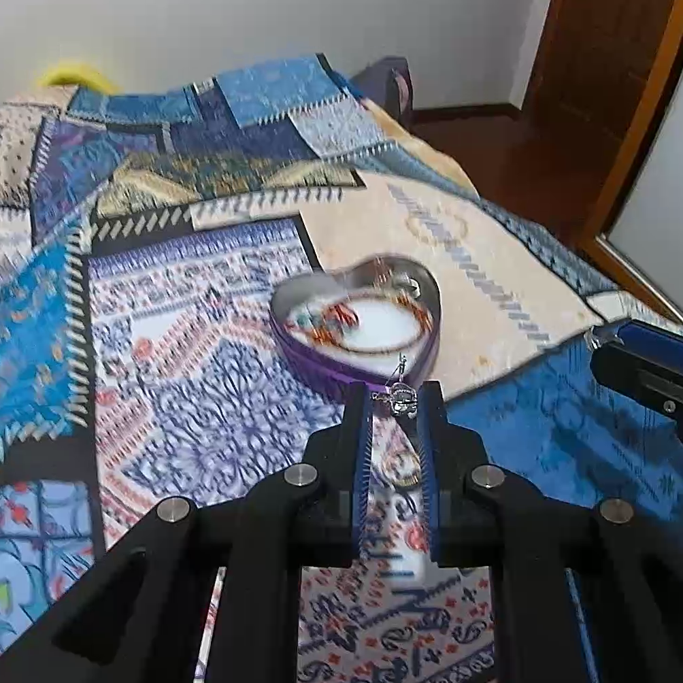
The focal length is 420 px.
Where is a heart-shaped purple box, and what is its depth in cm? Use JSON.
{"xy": [326, 369], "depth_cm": 20.9}
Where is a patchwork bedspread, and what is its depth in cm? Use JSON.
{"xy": [103, 369], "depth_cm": 20.9}
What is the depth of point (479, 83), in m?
1.889
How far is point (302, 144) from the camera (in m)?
0.590
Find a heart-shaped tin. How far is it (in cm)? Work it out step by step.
Position in the image: (348, 326)
Endpoints: (277, 341), (441, 313)
Apparent size = √((441 − 277)² + (341 − 313)²) = 166 px
Actual size ≈ 9.3 cm
Depth = focal length × actual size / apparent size = 420 × 9.3 / 166 = 23.5 cm
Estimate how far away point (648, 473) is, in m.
0.188
